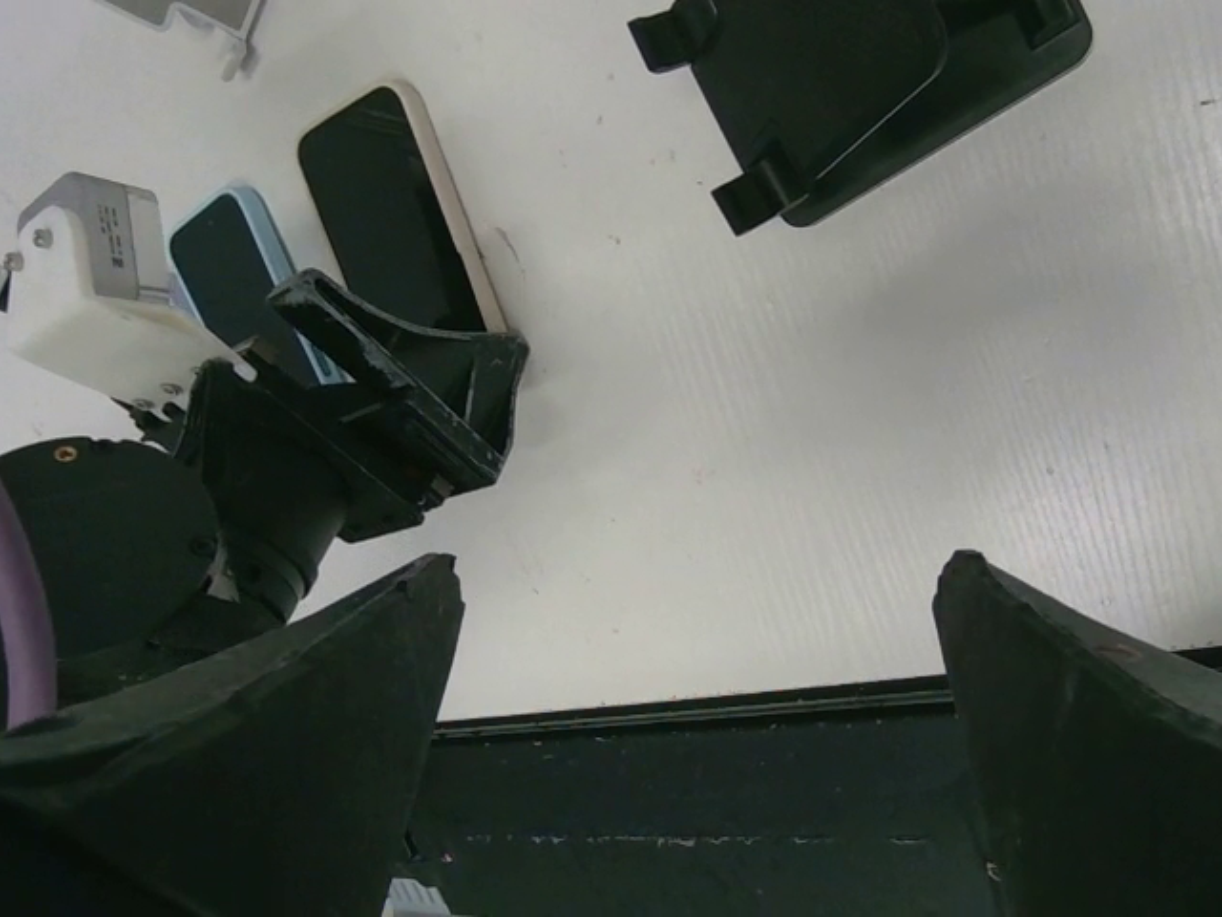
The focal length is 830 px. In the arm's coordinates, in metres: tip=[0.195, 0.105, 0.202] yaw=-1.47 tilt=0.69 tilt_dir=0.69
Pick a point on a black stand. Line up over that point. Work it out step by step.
Black stand: pixel (862, 77)
Going straight down, the gripper lands at: (916, 370)
Error right in the image: about 0.002 m
Error up in the image: about 0.090 m
Image right, in the arm's axes = (cos(yaw), sin(yaw)) = (cos(-1.47), sin(-1.47)) = (0.101, -0.995)
Image up, in the arm's axes = (-sin(yaw), cos(yaw)) = (0.995, 0.101)
Move = error right * image right + error up * image up = 0.002 * (0.101, -0.995) + 0.090 * (0.995, 0.101) = (0.090, 0.007) m
New position = tip + move = (0.195, 0.105) + (0.090, 0.007) = (0.285, 0.112) m
Length of the move = sqrt(0.090^2 + 0.007^2) = 0.090 m
Lined up to begin with (within 0.02 m)? 0.090 >= 0.02, so no
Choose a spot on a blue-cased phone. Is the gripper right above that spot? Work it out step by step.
Blue-cased phone: pixel (226, 264)
Going straight down, the gripper lands at: (916, 370)
Error right in the image: about -0.361 m
Error up in the image: about 0.029 m
Image right, in the arm's axes = (cos(yaw), sin(yaw)) = (cos(-1.47), sin(-1.47)) = (0.101, -0.995)
Image up, in the arm's axes = (-sin(yaw), cos(yaw)) = (0.995, 0.101)
Move = error right * image right + error up * image up = -0.361 * (0.101, -0.995) + 0.029 * (0.995, 0.101) = (-0.008, 0.362) m
New position = tip + move = (0.195, 0.105) + (-0.008, 0.362) = (0.187, 0.467) m
Length of the move = sqrt((-0.008)^2 + 0.362^2) = 0.362 m
Lined up (within 0.02 m)? 0.362 >= 0.02, so no
